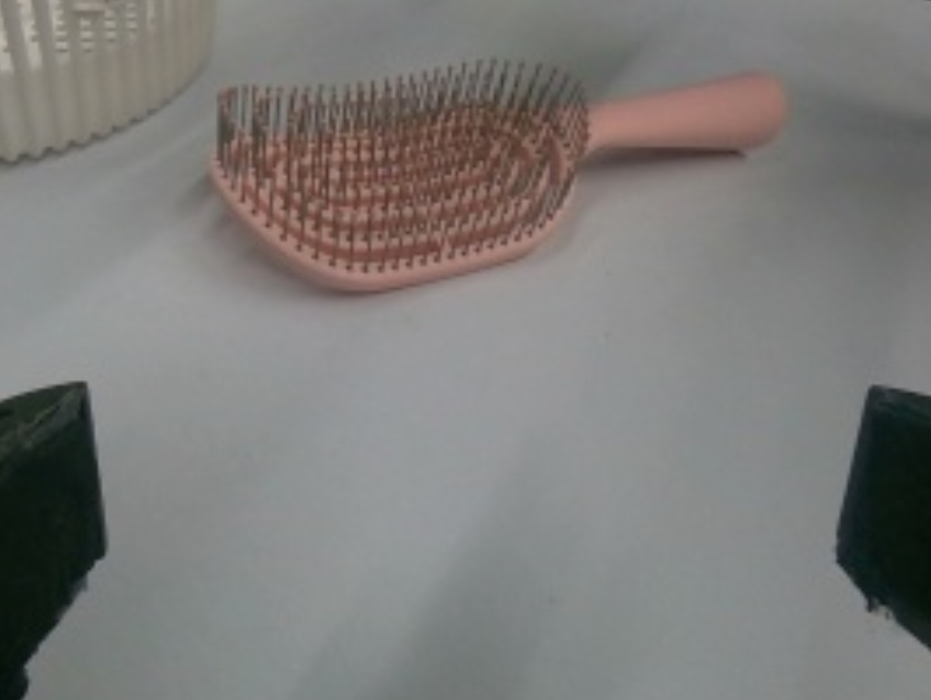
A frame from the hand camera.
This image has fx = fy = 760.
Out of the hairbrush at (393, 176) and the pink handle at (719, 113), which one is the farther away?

the pink handle

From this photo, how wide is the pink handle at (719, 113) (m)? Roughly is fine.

around 0.02 m

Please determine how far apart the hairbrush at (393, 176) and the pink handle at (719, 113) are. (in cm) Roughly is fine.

around 13 cm

